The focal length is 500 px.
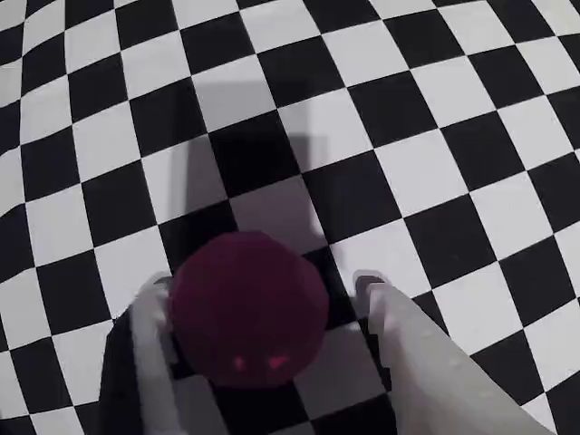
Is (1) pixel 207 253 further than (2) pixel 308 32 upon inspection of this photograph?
No

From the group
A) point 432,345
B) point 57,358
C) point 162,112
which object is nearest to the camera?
point 432,345

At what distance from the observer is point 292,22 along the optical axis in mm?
146

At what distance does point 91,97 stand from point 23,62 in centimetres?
4.3

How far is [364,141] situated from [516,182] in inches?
1.77

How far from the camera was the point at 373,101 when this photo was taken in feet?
0.45

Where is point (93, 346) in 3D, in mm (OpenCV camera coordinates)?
(-63, 36, 117)

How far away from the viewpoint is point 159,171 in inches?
5.15

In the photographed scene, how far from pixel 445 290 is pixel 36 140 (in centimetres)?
13.2

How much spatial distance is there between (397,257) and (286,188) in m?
0.03

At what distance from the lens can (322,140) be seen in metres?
0.13

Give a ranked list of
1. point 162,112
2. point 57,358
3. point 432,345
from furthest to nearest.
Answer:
1. point 162,112
2. point 57,358
3. point 432,345

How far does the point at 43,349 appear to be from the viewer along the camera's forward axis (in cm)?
11.5

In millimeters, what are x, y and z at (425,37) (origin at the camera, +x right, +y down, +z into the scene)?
(31, -56, 145)

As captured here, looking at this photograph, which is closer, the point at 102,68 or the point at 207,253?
the point at 207,253

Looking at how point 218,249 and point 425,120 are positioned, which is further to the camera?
point 425,120

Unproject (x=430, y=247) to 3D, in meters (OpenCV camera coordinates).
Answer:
(0.027, 0.009, 0.127)

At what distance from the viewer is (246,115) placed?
13.6 cm

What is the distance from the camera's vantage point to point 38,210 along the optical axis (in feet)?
0.41

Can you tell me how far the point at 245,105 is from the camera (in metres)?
0.14

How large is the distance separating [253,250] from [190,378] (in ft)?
0.15

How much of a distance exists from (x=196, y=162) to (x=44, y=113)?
0.198 ft

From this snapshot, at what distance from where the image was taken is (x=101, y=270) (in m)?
0.12
